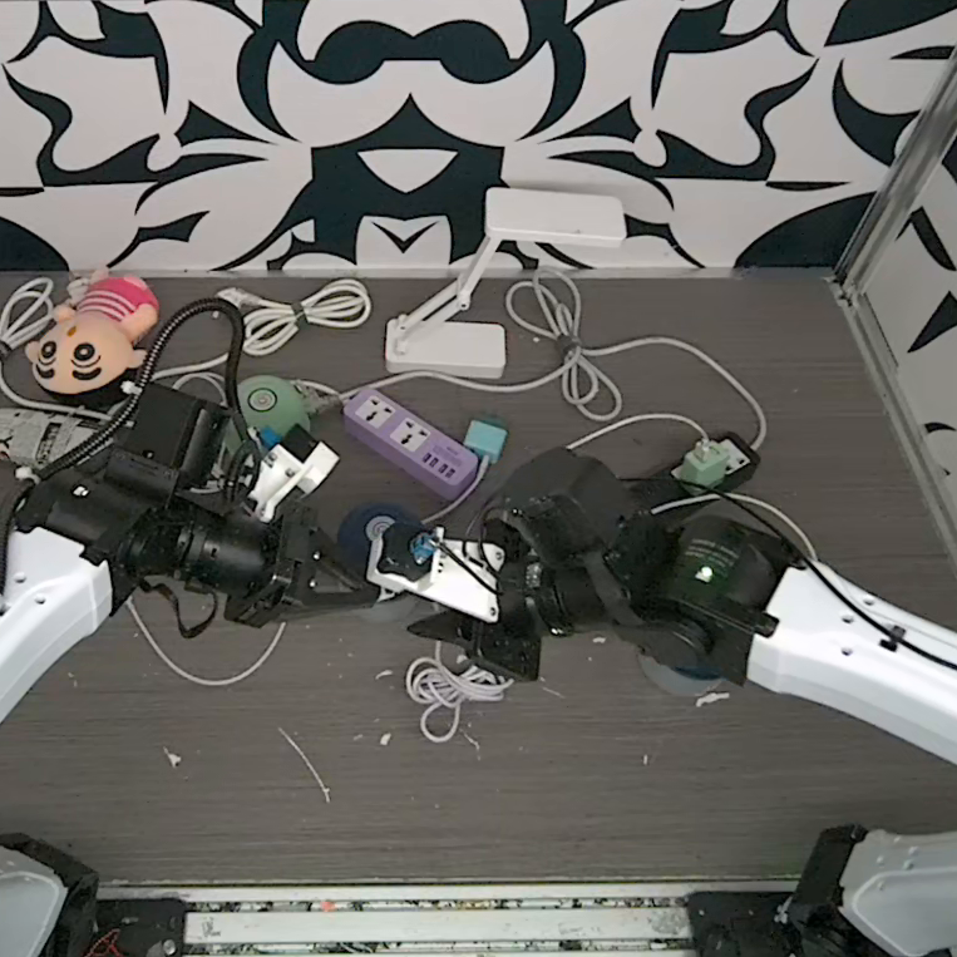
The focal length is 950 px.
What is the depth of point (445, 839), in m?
0.811
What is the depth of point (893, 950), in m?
0.623
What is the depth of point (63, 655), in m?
0.541
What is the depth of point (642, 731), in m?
0.864
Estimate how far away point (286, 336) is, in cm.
114.2
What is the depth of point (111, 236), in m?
1.217
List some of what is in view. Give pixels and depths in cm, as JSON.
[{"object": "cartoon head toy", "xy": [102, 324], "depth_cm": 106.8}]
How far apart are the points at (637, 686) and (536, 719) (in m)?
0.101
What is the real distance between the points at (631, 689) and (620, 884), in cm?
17.1
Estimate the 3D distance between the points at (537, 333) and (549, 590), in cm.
57.4
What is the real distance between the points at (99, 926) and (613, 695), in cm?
48.2
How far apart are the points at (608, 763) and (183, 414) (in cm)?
51.2
